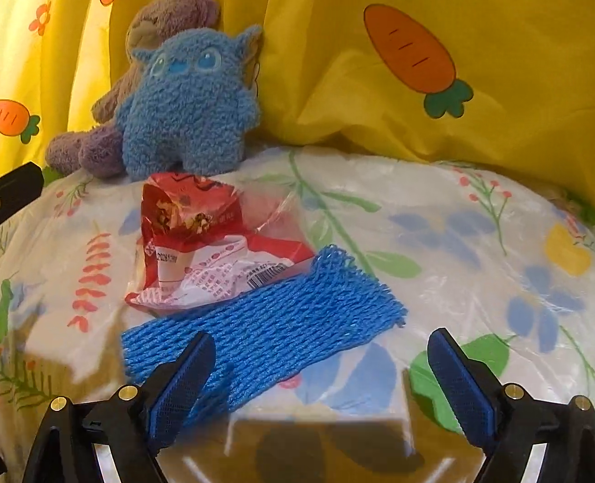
**Question:** distance from camera to pixel x=193, y=225? Give it in mm. Reply in plain English.
**Answer:** Approximately 187 millimeters.

**Question:** depth from camera for the blue plush at pixel x=189, y=103
Give it in mm. Reply in plain English.
**Answer:** Depth: 274 millimeters.

**Question:** Which is closer: the plastic-covered floral tablecloth at pixel x=480, y=216, pixel x=353, y=399? Reply in plain English.
**Answer:** Closer: pixel x=353, y=399

**Question:** Work out whether pixel x=242, y=423 or pixel x=385, y=334 is the more distant one. Reply in plain English.
**Answer:** Pixel x=385, y=334 is further.

